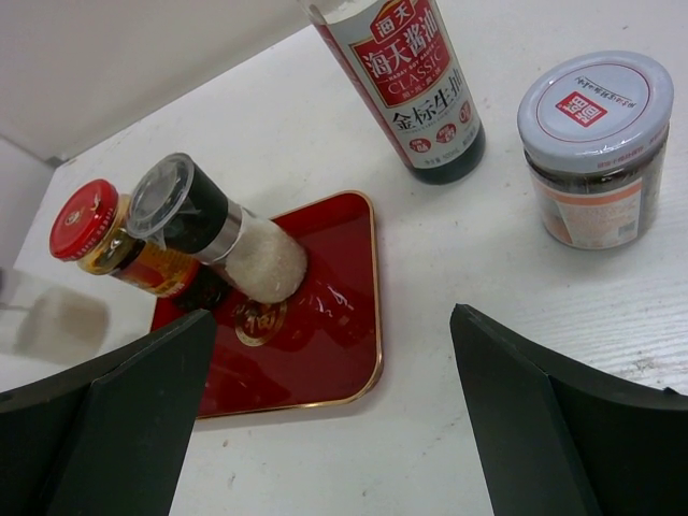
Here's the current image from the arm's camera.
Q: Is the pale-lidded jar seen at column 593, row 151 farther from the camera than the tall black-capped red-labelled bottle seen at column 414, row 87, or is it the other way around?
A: The tall black-capped red-labelled bottle is more distant.
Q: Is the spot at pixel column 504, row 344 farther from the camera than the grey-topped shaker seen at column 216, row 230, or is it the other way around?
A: The grey-topped shaker seen at column 216, row 230 is more distant.
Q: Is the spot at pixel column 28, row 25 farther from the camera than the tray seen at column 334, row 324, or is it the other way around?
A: The spot at pixel column 28, row 25 is more distant.
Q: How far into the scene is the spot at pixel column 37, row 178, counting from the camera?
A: Roughly 83.0 cm.
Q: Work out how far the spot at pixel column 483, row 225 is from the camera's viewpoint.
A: It's roughly 29.7 cm from the lens.
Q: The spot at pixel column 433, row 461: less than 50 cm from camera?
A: Yes
